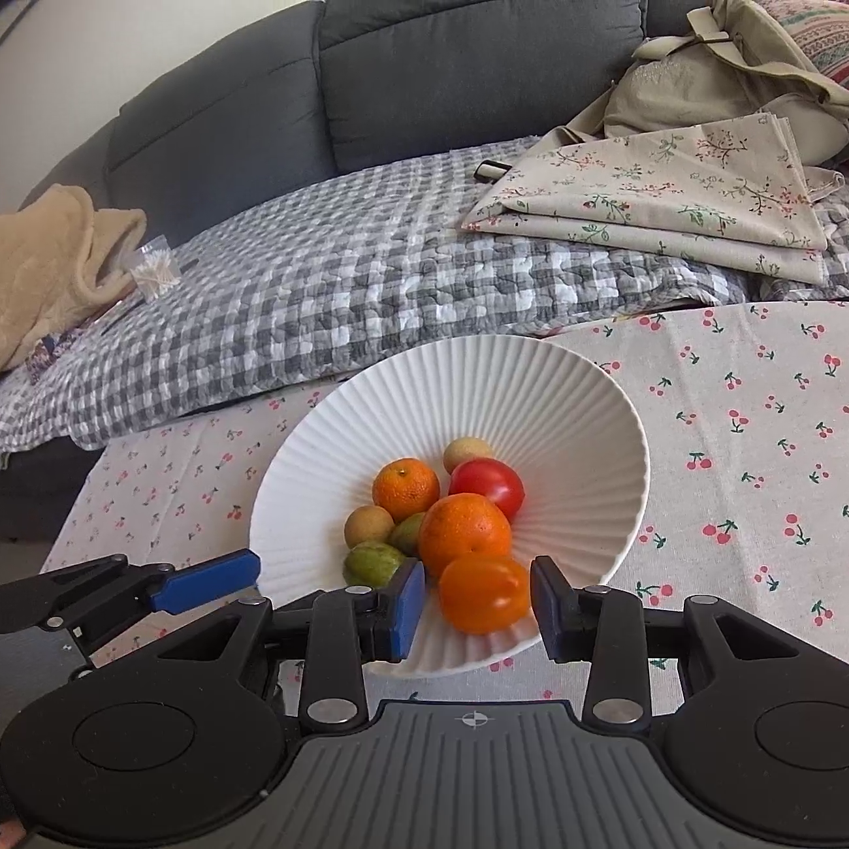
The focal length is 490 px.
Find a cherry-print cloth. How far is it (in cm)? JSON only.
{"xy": [802, 458], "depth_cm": 23.1}
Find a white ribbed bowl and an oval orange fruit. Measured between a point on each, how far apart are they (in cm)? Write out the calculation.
White ribbed bowl: at (541, 392), depth ≈ 27.7 cm
Oval orange fruit: at (486, 595), depth ≈ 17.8 cm
Difference in the image plane ≈ 9.4 cm
Depth difference = 27.7 - 17.8 = 9.9 cm
Distance = √(difference in the image plane² + depth difference²) = √(9.4² + 9.9²) = 13.7 cm
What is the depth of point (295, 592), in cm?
22.3
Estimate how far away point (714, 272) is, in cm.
32.0
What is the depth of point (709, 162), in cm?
37.4
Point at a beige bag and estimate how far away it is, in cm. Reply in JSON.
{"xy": [724, 72], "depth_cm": 40.5}
